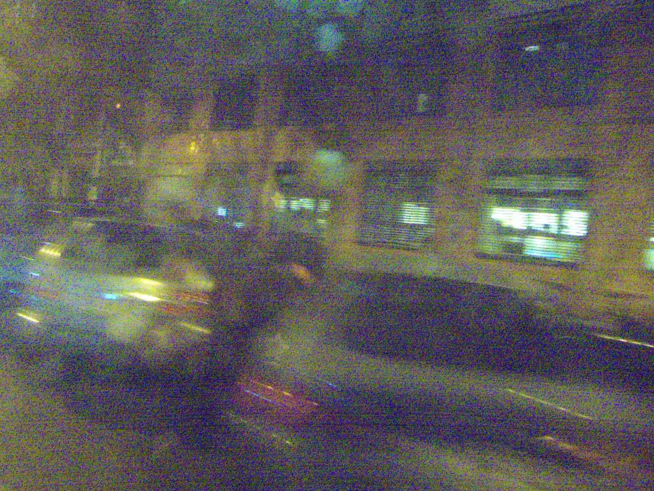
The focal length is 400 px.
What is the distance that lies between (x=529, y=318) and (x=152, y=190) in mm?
19235

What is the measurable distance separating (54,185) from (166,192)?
958 cm

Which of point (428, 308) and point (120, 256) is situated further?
point (120, 256)

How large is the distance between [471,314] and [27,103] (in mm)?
14006

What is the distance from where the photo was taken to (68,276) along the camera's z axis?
3338mm

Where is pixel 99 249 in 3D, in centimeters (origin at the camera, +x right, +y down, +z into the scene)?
(-235, 4, 417)

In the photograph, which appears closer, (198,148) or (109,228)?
(109,228)

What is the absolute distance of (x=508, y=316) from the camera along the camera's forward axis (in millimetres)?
1866

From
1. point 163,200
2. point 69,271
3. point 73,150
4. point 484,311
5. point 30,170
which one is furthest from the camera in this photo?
point 30,170

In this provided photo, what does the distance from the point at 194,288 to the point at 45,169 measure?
85.0ft

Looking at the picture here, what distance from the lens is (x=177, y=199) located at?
17659 mm

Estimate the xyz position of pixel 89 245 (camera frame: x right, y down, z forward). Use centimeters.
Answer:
(-231, 0, 392)

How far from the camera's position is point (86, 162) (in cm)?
2132

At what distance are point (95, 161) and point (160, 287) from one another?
2101cm

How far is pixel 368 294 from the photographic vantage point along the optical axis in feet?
6.95

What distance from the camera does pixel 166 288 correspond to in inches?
130

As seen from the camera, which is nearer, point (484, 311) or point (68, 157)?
point (484, 311)

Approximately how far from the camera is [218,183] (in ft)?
53.6

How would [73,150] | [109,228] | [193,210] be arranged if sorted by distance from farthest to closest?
1. [73,150]
2. [193,210]
3. [109,228]

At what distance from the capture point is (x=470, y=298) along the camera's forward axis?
6.87 ft

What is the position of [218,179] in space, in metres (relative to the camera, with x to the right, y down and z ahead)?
(-4.32, -2.51, 16.18)

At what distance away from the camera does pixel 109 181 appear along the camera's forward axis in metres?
18.3

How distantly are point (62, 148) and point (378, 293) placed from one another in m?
26.0
